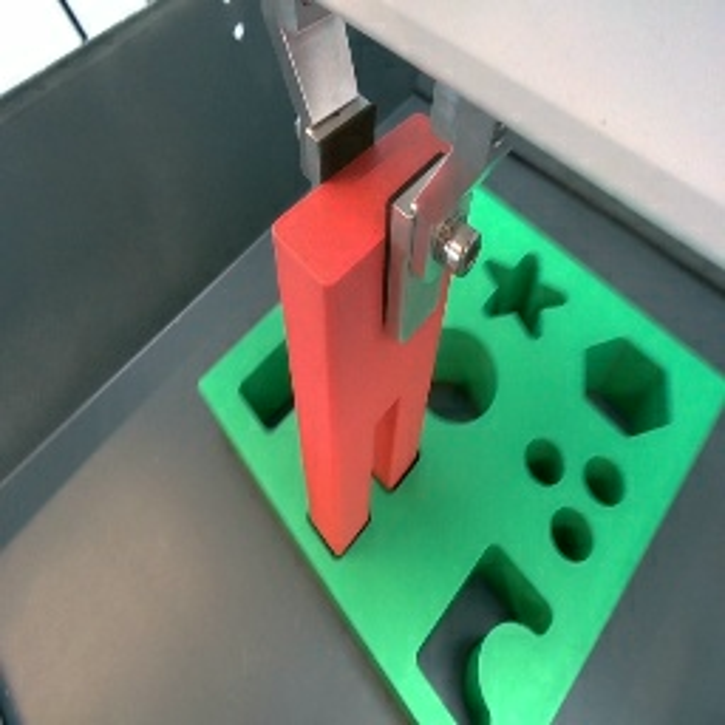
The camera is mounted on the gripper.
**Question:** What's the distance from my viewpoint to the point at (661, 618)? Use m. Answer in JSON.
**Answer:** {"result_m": 0.26}

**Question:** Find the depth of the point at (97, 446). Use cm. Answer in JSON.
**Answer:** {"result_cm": 32}

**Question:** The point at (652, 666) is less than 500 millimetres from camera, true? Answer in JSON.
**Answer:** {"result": true}

